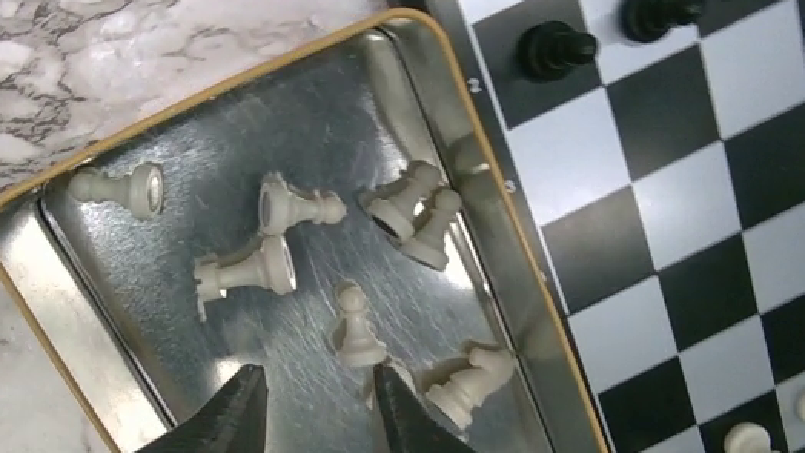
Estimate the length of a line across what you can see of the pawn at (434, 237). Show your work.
Physical size ≈ 2.3 cm
Edges: (421, 261), (457, 195)
Apparent size = √((457 − 421)² + (261 − 195)²) = 75 px
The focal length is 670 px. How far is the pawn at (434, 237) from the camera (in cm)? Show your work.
Depth = focal length × physical size / apparent size = 670 × 2.3 / 75 = 20.5 cm
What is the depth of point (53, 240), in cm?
19.2
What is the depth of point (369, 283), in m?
0.214
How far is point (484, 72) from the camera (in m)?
0.186
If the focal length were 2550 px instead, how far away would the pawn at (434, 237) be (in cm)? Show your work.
Depth = focal length × physical size / apparent size = 2550 × 2.3 / 75 = 78.2 cm
